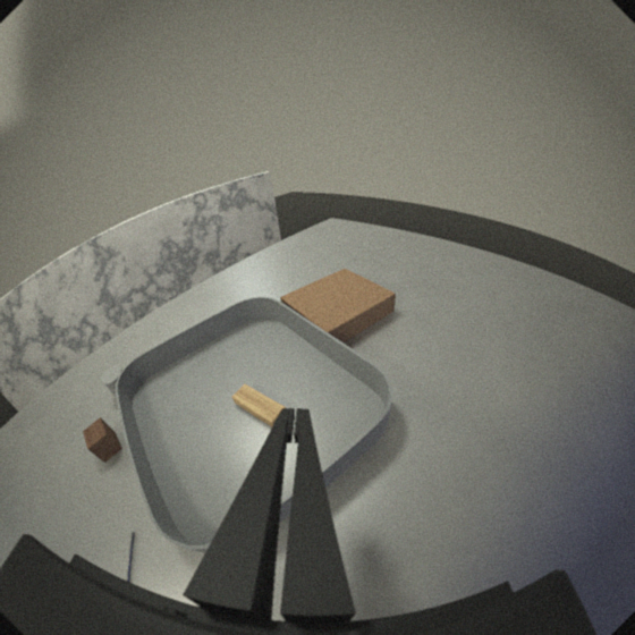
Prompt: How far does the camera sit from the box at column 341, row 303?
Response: 12.3 in

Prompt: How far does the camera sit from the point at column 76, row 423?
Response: 8.5 in

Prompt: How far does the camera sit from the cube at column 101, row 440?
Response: 7.0 in

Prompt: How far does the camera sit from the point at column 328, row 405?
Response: 9.1 in

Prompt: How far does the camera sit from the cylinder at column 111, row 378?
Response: 9.3 in

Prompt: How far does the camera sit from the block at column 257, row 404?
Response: 8.8 in

